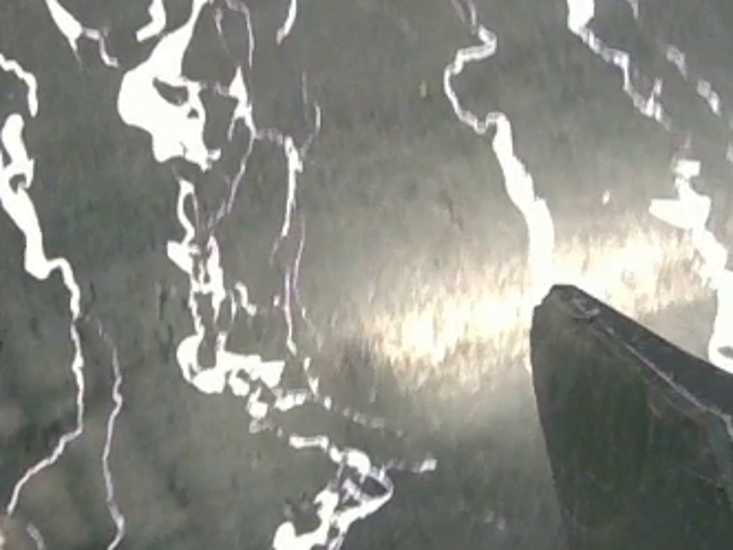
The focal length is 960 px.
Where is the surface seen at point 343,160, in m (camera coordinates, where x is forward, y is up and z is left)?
(0.266, 0.032, 0.007)

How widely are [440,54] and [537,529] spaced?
0.126 metres

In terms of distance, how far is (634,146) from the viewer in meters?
0.248

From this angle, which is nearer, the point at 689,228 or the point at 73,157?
the point at 689,228

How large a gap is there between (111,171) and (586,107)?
13.8 centimetres

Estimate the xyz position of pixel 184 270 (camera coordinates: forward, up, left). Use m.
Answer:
(0.273, 0.002, 0.053)

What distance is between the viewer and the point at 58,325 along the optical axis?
0.280m

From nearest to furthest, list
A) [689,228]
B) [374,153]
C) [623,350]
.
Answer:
[623,350], [689,228], [374,153]

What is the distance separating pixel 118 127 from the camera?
0.283 m

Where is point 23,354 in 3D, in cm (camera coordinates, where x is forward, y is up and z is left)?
(28.2, -2.4, 10.3)

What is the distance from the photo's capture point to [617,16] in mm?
252

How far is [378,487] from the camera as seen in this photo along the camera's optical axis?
254 millimetres

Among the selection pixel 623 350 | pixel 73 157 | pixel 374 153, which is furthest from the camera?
pixel 73 157

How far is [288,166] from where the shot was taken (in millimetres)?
269

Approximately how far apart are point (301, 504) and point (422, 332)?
56 millimetres

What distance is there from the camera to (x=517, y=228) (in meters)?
0.253

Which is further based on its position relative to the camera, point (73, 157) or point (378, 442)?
point (73, 157)

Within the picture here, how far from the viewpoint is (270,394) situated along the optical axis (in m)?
0.263

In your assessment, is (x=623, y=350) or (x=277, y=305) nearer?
(x=623, y=350)

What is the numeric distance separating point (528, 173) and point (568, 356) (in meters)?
0.129

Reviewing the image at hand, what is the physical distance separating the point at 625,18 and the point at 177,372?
15.5cm

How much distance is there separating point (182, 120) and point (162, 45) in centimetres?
2.5

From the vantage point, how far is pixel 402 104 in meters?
0.264
